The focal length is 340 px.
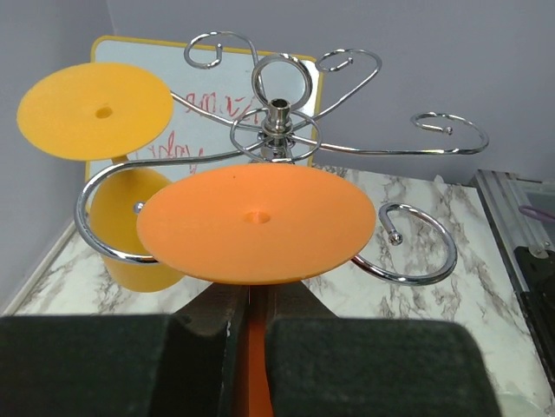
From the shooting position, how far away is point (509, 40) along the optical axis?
21.66 inches

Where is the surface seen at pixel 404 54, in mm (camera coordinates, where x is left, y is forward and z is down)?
(-216, 586, -275)

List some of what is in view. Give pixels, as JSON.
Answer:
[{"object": "stem", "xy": [251, 347]}, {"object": "yellow wine glass", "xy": [130, 234]}]

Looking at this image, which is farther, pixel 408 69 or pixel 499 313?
pixel 408 69

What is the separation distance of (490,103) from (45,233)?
0.798 meters

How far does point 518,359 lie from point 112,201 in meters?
0.530

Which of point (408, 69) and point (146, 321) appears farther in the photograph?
point (408, 69)

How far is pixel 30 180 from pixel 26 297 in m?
0.163

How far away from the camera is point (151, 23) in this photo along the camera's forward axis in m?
0.602

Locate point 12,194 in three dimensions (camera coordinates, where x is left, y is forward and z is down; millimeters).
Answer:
(356, 446, -25)

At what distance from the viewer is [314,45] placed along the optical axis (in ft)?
1.954

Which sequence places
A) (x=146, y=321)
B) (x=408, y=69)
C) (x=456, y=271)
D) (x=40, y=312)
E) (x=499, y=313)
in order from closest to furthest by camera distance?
(x=146, y=321), (x=40, y=312), (x=499, y=313), (x=456, y=271), (x=408, y=69)

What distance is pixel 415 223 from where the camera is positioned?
0.618 metres

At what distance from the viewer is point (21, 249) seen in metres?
0.473

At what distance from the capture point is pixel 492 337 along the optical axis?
1.552 ft

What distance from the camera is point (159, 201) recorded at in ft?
0.375

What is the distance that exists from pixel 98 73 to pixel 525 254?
26.09 inches

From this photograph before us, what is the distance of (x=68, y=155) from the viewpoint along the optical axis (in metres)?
0.160
